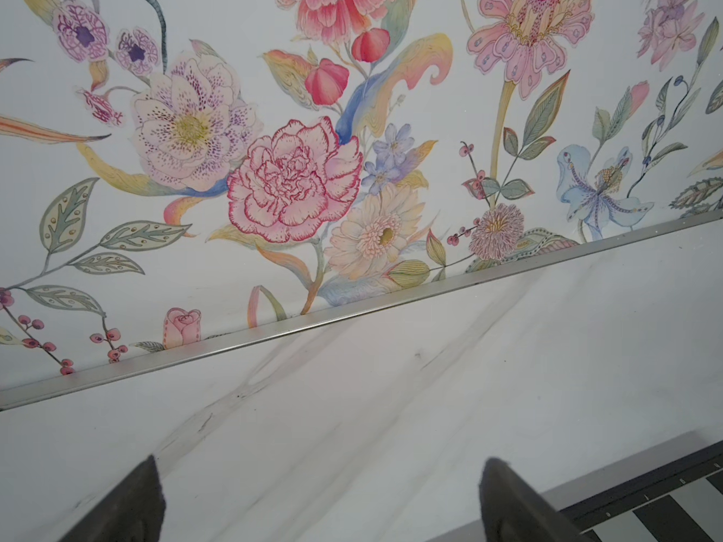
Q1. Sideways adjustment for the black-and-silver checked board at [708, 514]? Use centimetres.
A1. right by 28.3 cm

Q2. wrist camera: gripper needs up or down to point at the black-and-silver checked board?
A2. down

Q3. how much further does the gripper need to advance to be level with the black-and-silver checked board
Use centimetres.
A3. ~9.9 cm

